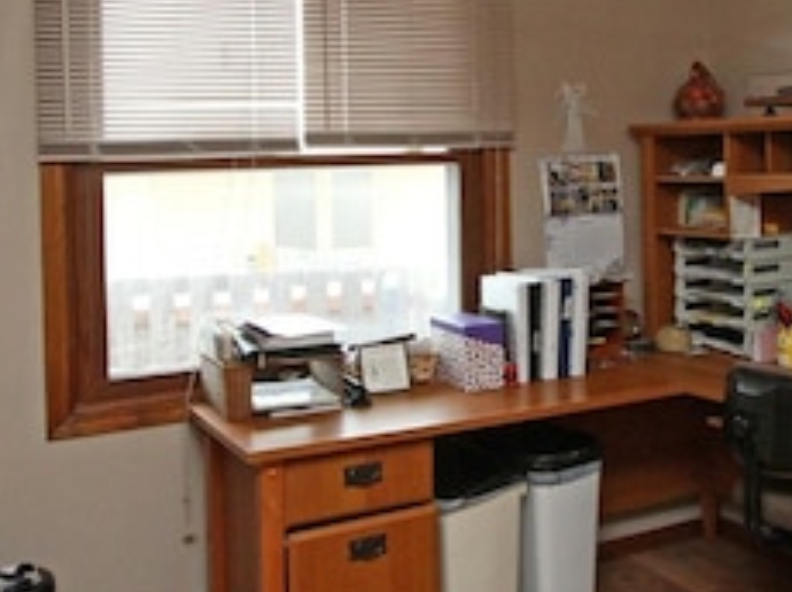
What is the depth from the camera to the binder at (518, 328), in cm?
354.9
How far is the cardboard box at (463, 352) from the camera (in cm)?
347.1
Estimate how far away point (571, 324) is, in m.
3.635
